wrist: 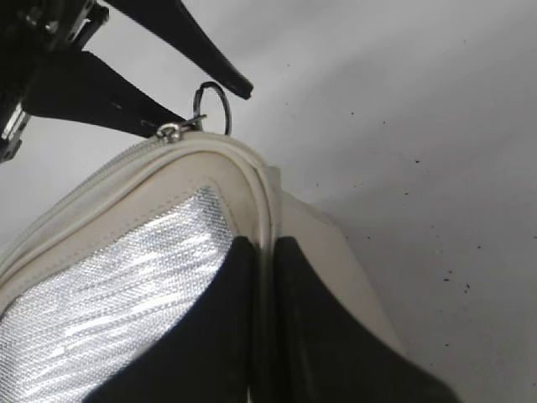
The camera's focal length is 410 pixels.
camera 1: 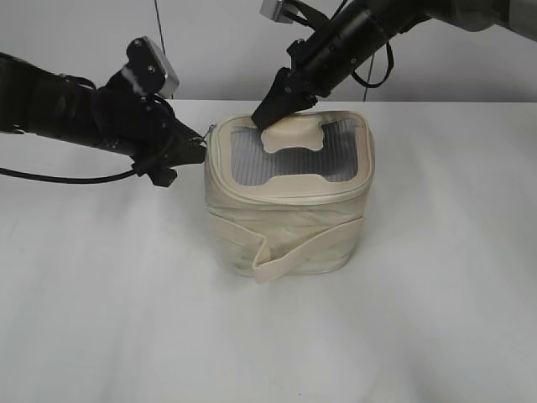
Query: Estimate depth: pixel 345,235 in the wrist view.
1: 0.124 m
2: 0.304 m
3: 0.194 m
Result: 3
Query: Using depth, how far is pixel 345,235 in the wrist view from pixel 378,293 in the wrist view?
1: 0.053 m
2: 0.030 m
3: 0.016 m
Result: 2
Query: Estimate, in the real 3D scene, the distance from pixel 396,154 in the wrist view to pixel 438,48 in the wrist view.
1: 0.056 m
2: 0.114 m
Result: 1
